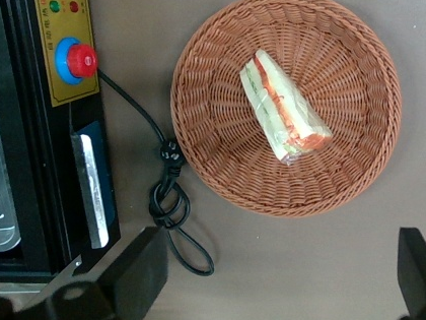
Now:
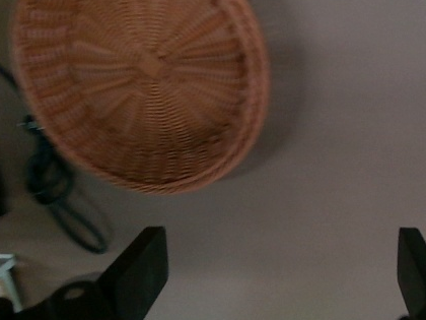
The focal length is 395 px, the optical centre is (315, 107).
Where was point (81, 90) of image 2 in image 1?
[217, 125]
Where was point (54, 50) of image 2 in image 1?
[201, 89]
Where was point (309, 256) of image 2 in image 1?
hidden
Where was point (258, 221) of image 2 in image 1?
[361, 241]
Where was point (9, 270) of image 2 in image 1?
hidden
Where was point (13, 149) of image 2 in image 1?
[136, 178]
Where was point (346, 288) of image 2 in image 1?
out of view
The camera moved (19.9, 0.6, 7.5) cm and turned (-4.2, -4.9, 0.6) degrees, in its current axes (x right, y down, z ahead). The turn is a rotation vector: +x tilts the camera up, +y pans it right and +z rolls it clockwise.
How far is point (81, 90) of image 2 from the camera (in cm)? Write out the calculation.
Same point in image 1: (217, 125)
Lens distortion: small
Without the rotation = (217, 125) rotated by (4.2, 4.9, -0.6) degrees = (252, 97)
Parallax in x = 252 - 81 = 171 px
Pixels from centre = 252 - 315 = -63 px
Depth = (focal length * move right - pixels from centre * move ahead) / parallax = (395 * 19.9 - (-63) * 7.5) / 171 = (7860.5 - (-472.5)) / 171 = 8333 / 171 = 48.7 cm
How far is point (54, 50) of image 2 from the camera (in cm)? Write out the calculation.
Same point in image 1: (201, 89)
Lens distortion: small
Without the rotation = (201, 89) rotated by (4.2, 4.9, -0.6) degrees = (236, 62)
Parallax in x = 236 - 54 = 182 px
Pixels from centre = 236 - 315 = -79 px
Depth = (focal length * move right - pixels from centre * move ahead) / parallax = (395 * 19.9 - (-79) * 7.5) / 182 = (7860.5 - (-592.5)) / 182 = 8453 / 182 = 46.4 cm
